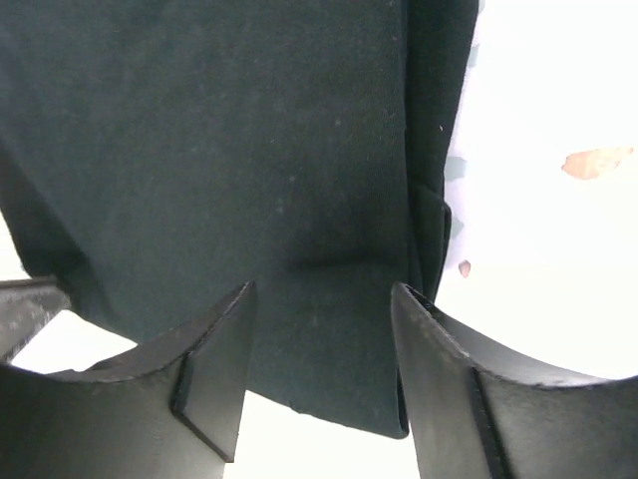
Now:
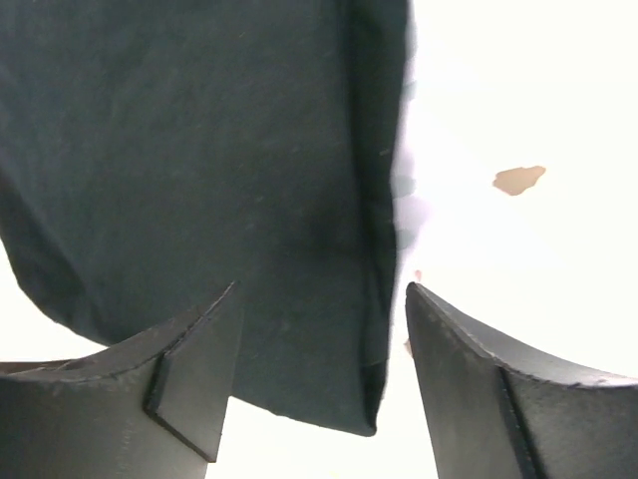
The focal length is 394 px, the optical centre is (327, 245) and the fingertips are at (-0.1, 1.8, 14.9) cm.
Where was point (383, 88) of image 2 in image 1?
[449, 51]
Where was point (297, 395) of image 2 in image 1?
[325, 395]
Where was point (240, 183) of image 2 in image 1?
[270, 160]
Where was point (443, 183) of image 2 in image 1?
[502, 165]
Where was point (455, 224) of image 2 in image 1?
[513, 212]
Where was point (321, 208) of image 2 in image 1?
[361, 191]
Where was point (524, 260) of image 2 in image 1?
[592, 256]
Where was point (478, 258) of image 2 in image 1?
[538, 253]
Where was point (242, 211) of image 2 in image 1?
[271, 192]
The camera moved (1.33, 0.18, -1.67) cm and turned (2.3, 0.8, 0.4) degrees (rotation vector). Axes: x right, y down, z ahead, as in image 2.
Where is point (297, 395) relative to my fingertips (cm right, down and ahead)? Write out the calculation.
Match in image 1: (325, 395)
Lens distortion: small
Corrected for the turn = (325, 395) rotated by (-2.3, -0.8, -0.4) degrees = (321, 413)
Parallax in x = 321 − 297 = 24 px
Pixels from centre = 321 − 327 = -6 px
Depth = (focal length × move right − pixels from centre × move ahead) / parallax = (394 × 1.33 − (-6) × (-1.67)) / 24 = (524.02 − 10.02) / 24 = 514 / 24 = 21.4 cm
Right of the camera = (x − centre x) × depth / focal length = (297 − 327) × 21.4 / 394 = -1.6 cm
Down from the camera = (y − centre y) × depth / focal length = (395 − 245) × 21.4 / 394 = 8.1 cm
Offset = (right, down, depth) − fingertips = (-1.6, 8.1, 21.4) − (-0.1, 1.8, 14.9) = (-1.5, 6.3, 6.5) cm
Is that point where the fingertips would close? no
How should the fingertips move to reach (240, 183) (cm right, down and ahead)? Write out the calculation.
Match in image 1: (270, 160)
Lens distortion: small
Corrected for the turn = (270, 160) rotated by (-2.3, -0.8, -0.4) degrees = (264, 177)
Parallax in x = 264 − 240 = 24 px
Pixels from centre = 264 − 327 = -63 px
Depth = (focal length × move right − pixels from centre × move ahead) / parallax = (394 × 1.33 − (-63) × (-1.67)) / 24 = (524.02 − 105.21) / 24 = 418.81 / 24 = 17.5 cm
Right of the camera = (x − centre x) × depth / focal length = (240 − 327) × 17.5 / 394 = -3.9 cm
Down from the camera = (y − centre y) × depth / focal length = (183 − 245) × 17.5 / 394 = -2.8 cm
Offset = (right, down, depth) − fingertips = (-3.9, -2.8, 17.5) − (-0.1, 1.8, 14.9) = (-3.8, -4.6, 2.6) cm
Is that point where the fingertips would close? no
